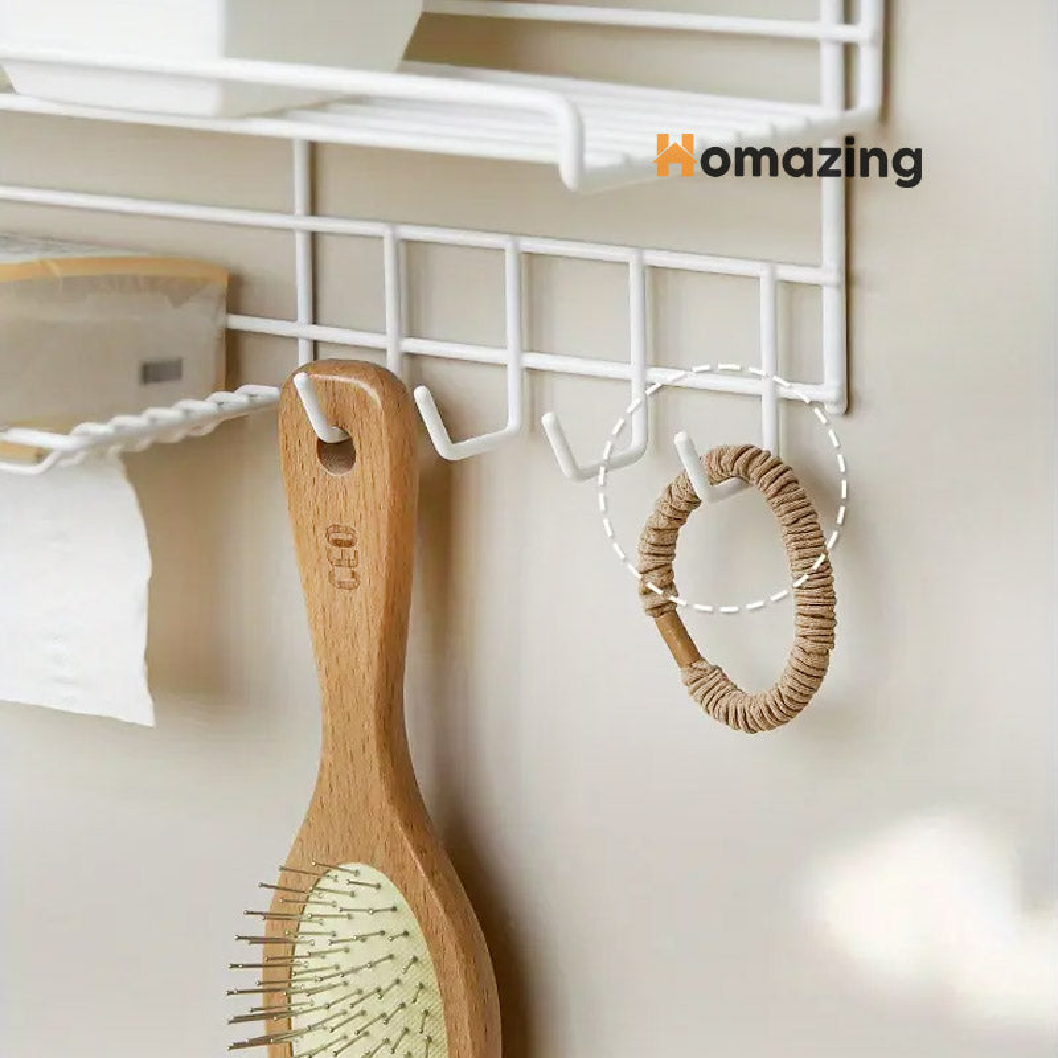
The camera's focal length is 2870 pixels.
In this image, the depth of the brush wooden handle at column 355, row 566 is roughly 26.5 inches.
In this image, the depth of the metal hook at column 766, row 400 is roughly 24.9 inches.
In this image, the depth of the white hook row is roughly 23.7 inches.
